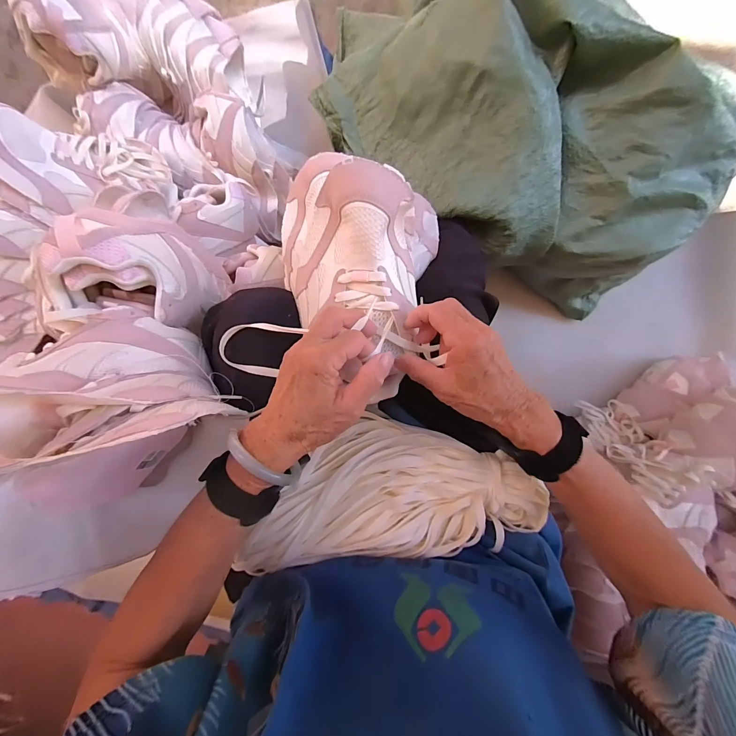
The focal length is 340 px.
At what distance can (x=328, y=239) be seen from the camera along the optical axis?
323mm

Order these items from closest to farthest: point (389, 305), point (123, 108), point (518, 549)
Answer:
point (389, 305) < point (518, 549) < point (123, 108)

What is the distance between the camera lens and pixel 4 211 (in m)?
0.45

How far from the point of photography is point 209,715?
0.22 m

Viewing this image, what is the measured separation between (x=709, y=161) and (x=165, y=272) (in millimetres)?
702

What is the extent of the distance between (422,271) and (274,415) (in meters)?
0.26

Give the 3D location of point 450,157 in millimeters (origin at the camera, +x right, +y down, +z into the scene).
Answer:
(119, -303, 491)

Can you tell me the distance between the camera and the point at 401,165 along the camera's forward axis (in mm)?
537

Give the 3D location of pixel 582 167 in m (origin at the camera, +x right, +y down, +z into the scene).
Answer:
(0.302, -0.282, 0.479)

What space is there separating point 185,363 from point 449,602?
0.32m

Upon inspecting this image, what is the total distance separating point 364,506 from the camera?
0.34 m

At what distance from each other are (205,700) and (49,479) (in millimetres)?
181

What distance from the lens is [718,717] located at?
200 mm

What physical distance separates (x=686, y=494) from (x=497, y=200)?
51.8 centimetres

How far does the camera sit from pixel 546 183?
1.516ft

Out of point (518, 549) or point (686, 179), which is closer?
point (518, 549)

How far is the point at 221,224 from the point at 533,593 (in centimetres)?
60.4

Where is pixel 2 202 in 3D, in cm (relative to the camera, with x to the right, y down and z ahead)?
(-46.7, -21.2, 43.5)

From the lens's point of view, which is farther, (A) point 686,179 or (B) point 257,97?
(B) point 257,97

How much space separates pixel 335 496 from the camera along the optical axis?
0.34m

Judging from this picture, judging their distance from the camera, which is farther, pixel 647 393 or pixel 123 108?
pixel 647 393

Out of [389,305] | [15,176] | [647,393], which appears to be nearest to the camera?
[389,305]

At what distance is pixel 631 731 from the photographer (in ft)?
0.72
